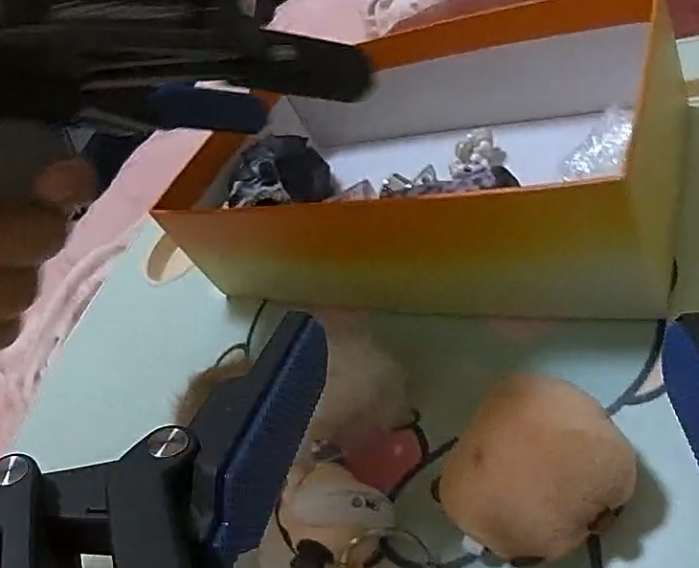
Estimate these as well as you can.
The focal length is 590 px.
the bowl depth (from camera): Not in view.
nearer to lens (pixel x=85, y=76 / pixel x=609, y=373): Pixel x=85, y=76.
the white fluffy pompom camera depth: 209 millimeters.
closest between pixel x=506, y=544 and pixel x=627, y=68: Pixel x=506, y=544.
depth at the tan plush ball: 141 millimeters.
